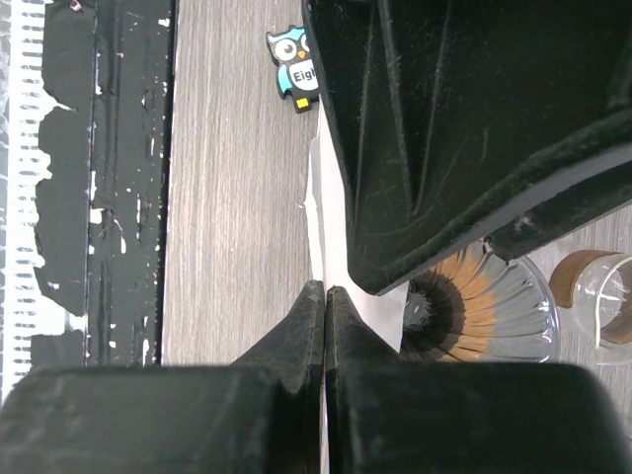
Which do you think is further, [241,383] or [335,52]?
[335,52]

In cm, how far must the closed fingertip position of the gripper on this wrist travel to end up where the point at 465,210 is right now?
7.9

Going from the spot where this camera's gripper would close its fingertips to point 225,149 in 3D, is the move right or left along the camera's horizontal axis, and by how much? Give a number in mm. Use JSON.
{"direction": "left", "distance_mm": 83}

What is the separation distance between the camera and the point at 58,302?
37.9 cm

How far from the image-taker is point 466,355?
24.4 cm

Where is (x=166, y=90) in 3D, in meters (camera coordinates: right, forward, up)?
(-0.130, 0.379, 0.128)

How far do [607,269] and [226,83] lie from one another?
1.096ft

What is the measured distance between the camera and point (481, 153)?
0.073 meters

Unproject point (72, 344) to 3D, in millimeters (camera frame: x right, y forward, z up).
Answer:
(-214, 382, -95)

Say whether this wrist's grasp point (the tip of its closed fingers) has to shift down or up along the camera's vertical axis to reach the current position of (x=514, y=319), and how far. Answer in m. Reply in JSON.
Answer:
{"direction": "down", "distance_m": 0.023}

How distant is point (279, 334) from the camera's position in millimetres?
97

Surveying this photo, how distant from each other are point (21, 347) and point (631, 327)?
0.501 metres

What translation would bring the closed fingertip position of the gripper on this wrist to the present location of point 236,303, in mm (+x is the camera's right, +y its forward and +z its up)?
(-75, 242, -41)

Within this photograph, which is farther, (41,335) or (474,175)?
(41,335)

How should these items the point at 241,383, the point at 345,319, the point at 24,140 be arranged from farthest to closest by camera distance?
the point at 24,140, the point at 345,319, the point at 241,383

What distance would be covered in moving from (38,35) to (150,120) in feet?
0.372

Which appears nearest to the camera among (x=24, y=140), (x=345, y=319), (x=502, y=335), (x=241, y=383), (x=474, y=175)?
(x=241, y=383)

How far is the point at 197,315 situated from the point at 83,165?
0.163 metres

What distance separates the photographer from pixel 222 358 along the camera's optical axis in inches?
15.45

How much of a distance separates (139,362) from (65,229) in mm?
134

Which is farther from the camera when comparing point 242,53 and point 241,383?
point 242,53

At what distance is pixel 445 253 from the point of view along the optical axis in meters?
0.091

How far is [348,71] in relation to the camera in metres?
0.096

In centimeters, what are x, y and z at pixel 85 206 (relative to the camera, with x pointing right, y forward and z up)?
(-19.9, 37.7, 2.6)

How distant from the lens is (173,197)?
0.384 m

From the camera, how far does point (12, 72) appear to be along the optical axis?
369 millimetres

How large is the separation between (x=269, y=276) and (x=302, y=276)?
31 millimetres
